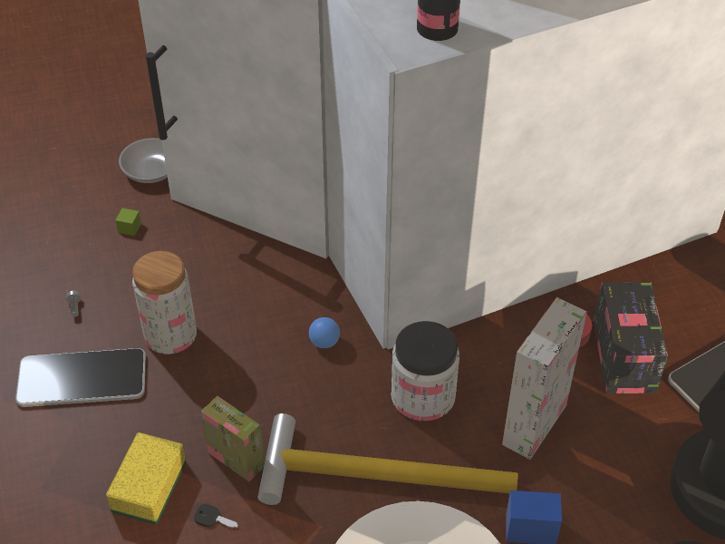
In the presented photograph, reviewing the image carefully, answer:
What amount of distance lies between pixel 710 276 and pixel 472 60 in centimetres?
57.3

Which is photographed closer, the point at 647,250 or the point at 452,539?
the point at 452,539

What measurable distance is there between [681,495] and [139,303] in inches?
26.88

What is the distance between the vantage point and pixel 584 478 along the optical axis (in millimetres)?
1421

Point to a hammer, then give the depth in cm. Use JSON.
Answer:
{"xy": [365, 468], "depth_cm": 140.3}

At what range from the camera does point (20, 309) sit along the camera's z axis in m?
1.59

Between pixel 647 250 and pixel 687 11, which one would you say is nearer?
pixel 687 11

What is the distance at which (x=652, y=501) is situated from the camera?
1.40 meters

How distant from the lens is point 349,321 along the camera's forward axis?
1579 millimetres

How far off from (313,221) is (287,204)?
0.04 meters

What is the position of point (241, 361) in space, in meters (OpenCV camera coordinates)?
(-0.154, 0.114, 1.535)

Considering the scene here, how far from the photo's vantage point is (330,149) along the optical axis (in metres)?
1.49

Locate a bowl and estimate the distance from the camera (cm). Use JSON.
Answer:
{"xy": [144, 160], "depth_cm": 177.6}

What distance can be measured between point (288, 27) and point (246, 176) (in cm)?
28.1

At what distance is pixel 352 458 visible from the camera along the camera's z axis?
1409 mm

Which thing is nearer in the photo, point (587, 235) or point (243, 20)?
point (243, 20)

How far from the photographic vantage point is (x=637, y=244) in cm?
162.3

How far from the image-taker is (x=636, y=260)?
165.1 cm

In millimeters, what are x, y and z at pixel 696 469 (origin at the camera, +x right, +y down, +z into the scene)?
(385, 227, 1389)
